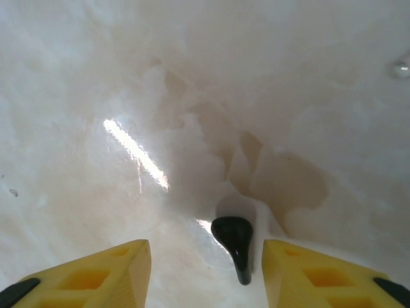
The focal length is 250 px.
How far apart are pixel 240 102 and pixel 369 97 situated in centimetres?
4.2

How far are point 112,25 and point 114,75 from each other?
1.8 cm

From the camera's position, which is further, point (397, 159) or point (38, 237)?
point (38, 237)

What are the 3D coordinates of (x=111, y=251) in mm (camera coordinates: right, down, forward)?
(-30, 30, 81)

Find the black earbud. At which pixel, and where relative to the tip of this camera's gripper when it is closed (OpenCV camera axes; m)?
[233,239], offset (0.010, -0.003, 0.004)

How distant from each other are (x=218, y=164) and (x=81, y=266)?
57mm

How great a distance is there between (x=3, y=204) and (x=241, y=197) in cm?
12.4

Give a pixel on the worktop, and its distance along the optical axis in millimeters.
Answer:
[90,96], 104 millimeters

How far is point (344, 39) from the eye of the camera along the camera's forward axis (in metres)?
0.08

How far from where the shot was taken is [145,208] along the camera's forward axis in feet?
0.37

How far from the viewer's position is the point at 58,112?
0.11m

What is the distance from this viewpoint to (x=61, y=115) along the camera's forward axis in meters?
0.11

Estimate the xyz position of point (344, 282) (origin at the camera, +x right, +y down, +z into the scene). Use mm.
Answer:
(37, 33, 66)

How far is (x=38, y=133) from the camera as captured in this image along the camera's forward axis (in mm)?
114

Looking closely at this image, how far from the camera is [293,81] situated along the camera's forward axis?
8.5cm

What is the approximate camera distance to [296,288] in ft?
0.20

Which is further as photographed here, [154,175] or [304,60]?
[154,175]

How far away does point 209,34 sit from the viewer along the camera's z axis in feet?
0.29

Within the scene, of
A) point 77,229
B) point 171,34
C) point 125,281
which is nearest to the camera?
point 125,281
